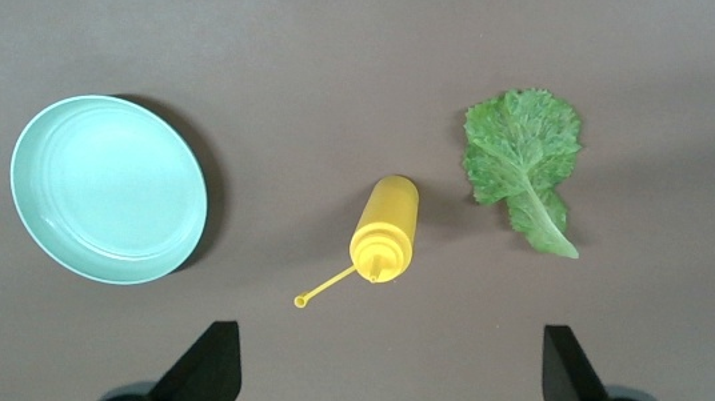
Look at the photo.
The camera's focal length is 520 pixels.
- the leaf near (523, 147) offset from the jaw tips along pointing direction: 33 centimeters
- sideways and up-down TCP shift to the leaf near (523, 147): 10 centimeters right, then 2 centimeters up
